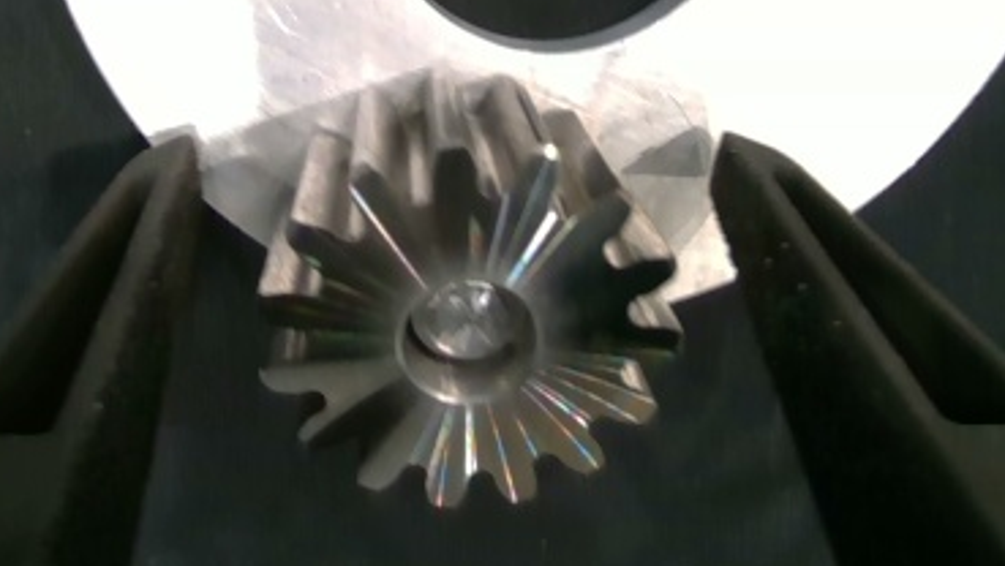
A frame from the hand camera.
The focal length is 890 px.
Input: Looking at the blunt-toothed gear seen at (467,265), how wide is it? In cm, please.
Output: Around 4.5cm across.
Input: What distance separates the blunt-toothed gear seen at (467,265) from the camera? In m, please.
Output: About 0.101m.
